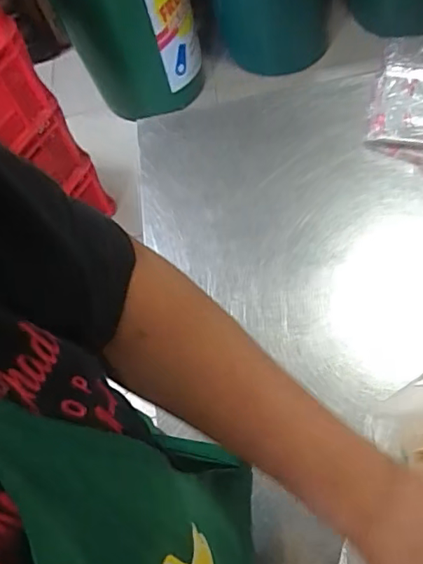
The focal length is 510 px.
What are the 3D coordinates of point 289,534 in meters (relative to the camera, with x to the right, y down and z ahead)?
(0.068, 0.224, 0.412)

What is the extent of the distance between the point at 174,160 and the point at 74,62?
1.659 metres

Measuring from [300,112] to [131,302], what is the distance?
1.608 feet

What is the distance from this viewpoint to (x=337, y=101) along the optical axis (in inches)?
27.33

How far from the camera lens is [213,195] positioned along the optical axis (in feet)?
2.113

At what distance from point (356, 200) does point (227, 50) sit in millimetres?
1695

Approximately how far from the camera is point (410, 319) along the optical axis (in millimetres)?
508

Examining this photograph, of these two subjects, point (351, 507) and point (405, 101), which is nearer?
point (351, 507)

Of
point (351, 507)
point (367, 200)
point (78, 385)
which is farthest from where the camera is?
point (367, 200)

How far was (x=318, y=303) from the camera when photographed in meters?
0.543

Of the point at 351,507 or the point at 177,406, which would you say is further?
the point at 177,406

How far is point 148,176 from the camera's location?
0.671m

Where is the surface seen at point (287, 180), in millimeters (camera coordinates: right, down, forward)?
(98, -119, 647)

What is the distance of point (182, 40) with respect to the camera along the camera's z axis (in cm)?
171.4

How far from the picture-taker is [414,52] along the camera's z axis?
2.186 ft

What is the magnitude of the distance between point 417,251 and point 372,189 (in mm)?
101

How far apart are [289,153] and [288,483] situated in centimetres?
48.8

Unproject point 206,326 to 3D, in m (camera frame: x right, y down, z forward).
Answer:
(-0.001, 0.028, 0.298)

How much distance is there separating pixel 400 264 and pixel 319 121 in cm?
23.3

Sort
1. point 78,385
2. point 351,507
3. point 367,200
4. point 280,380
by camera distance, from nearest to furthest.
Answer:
point 78,385 < point 351,507 < point 280,380 < point 367,200

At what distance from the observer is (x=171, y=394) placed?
0.963ft

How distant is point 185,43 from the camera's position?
172.6cm

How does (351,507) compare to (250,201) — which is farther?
(250,201)
